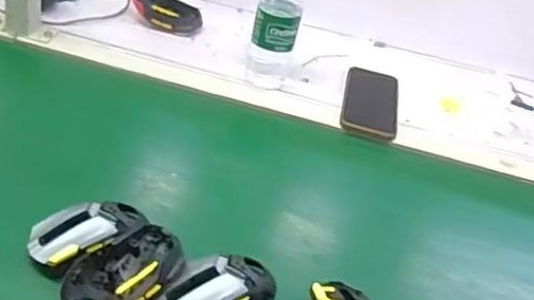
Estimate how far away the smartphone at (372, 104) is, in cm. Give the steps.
Opposite edges: (368, 70), (368, 137)
Real size parallel to the image plane ≈ 9.9 cm
Apparent size = 137 - 70 = 67 px
Focal length ≈ 620 px
Depth = focal length × real size / apparent size = 620 × 9.9 / 67 = 91.6 cm
